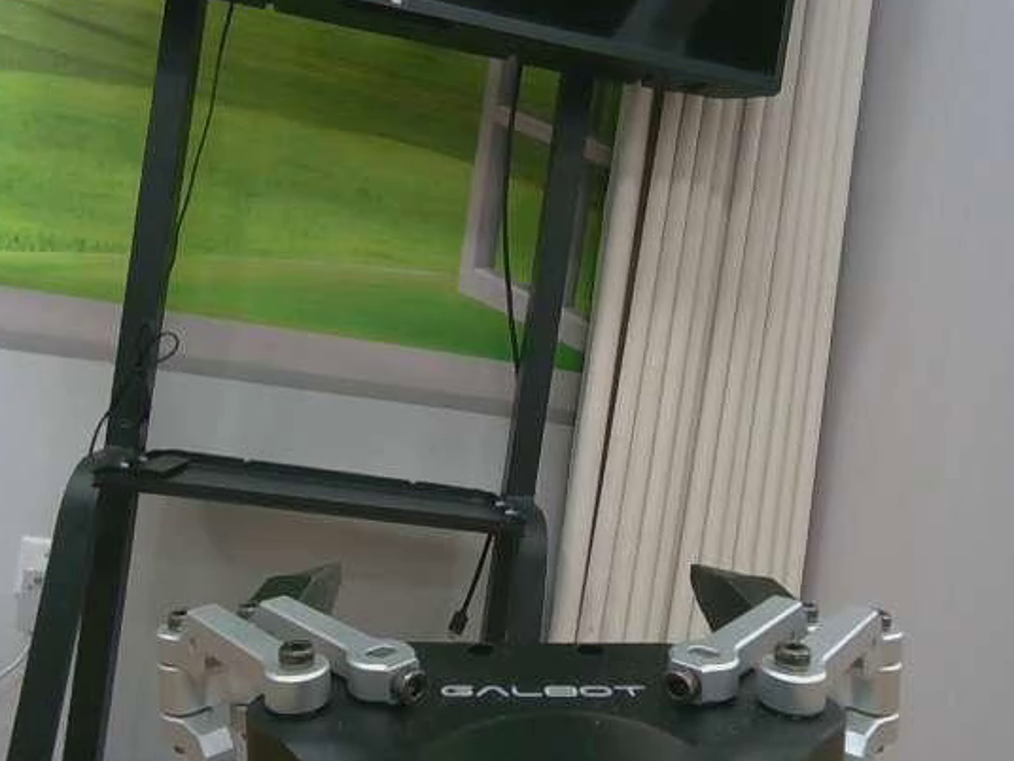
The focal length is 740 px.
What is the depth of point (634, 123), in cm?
106.4
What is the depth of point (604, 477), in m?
1.054
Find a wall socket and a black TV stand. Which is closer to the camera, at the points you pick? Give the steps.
Wall socket: pixel (33, 546), depth ~ 103.1 cm
Black TV stand: pixel (80, 593), depth ~ 80.6 cm
Compare the depths: 80.6 < 103.1
Closer: black TV stand
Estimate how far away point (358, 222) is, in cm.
109.8
